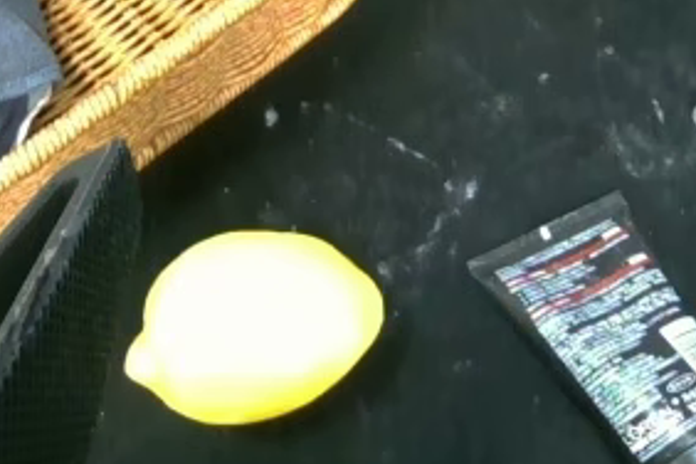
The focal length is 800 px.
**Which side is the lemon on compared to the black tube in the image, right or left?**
left

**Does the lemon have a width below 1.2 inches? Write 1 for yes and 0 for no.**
0

